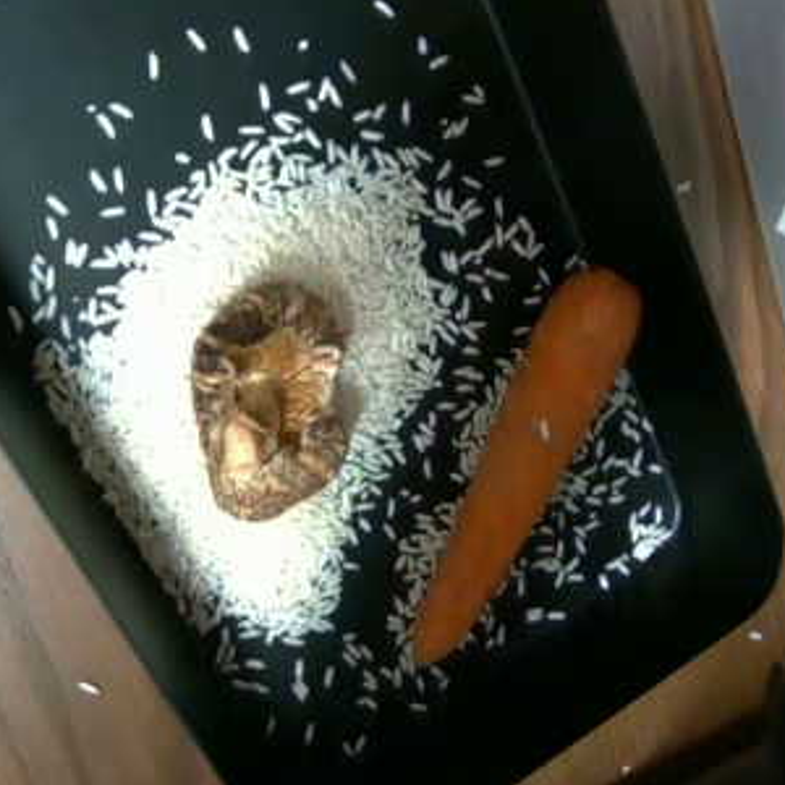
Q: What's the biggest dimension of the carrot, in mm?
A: 134 mm.
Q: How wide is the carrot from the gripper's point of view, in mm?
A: 24 mm.
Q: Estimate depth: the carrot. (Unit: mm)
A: 251 mm.
